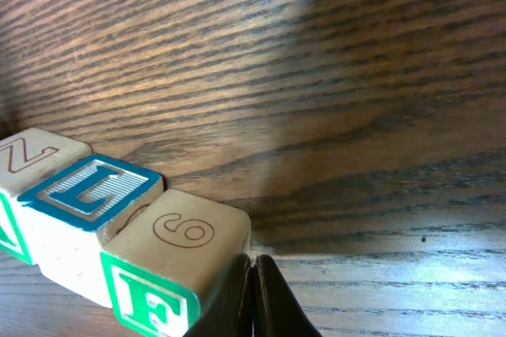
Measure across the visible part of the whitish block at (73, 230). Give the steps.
Actual span ≈ 4.1 cm
Edge pixels: (51, 279), (108, 156)
Span in pixels = √((108 − 51)² + (279 − 156)²) = 136 px
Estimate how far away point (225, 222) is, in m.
0.095
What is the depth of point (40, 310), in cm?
20.7
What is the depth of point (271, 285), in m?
0.073
